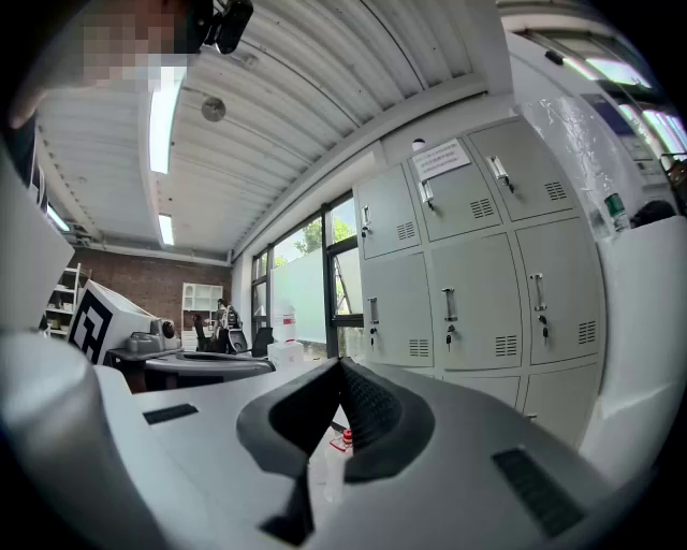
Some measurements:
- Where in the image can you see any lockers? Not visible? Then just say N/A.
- (471, 306)
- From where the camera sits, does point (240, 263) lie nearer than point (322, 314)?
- No
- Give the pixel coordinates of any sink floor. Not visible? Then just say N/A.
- N/A
